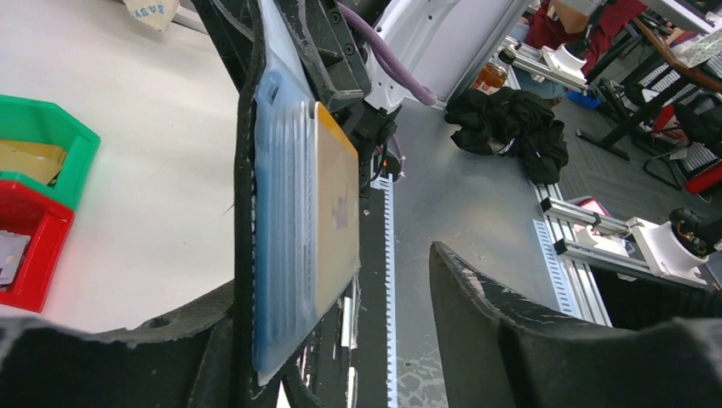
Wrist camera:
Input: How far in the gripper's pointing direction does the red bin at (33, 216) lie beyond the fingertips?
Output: 16.6 cm
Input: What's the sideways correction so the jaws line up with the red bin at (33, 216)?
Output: 36.1 cm left
